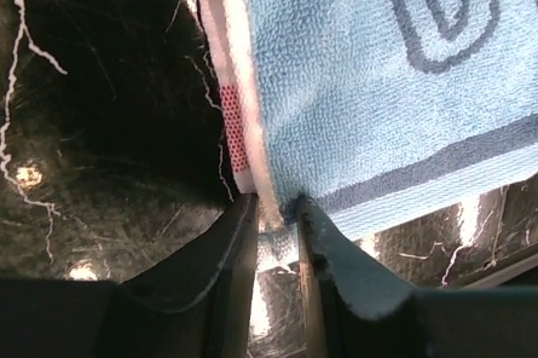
For the fingertips to be even with the towel seen at (433, 27), the arm must advance 3.6 centimeters.
Relative to my fingers, the towel seen at (433, 27) is on my right.
